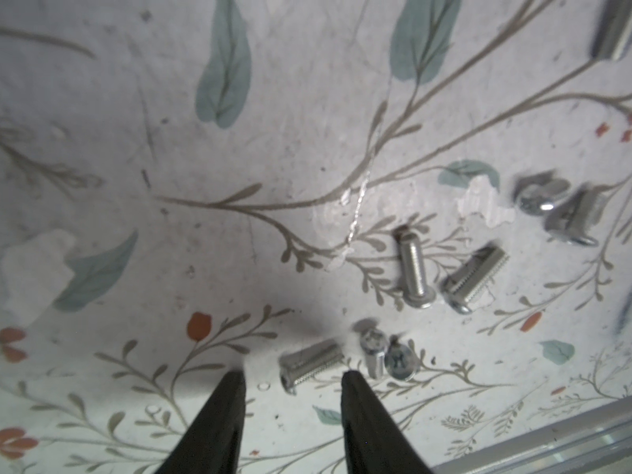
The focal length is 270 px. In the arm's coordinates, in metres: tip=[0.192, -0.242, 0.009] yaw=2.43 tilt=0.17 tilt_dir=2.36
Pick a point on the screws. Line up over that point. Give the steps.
Screws: pixel (312, 363)
Going straight down, the gripper lands at: (297, 378)
Error right in the picture ≈ 0.006 m
Error up in the picture ≈ 0.004 m
Picture right, in the arm's axes = (cos(yaw), sin(yaw)) = (cos(2.43), sin(2.43)) = (-0.757, 0.653)
Picture up, in the arm's axes = (-sin(yaw), cos(yaw)) = (-0.653, -0.757)
Move = error right · picture right + error up · picture up = 0.006 · (-0.757, 0.653) + 0.004 · (-0.653, -0.757) = (-0.007, 0.001) m
New position = tip + move = (0.192, -0.242) + (-0.007, 0.001) = (0.185, -0.241) m
Distance to move = √((-0.007)² + 0.001²) = 0.007 m
Lined up before the move (within 0.02 m)? 0.007 < 0.02, so yes
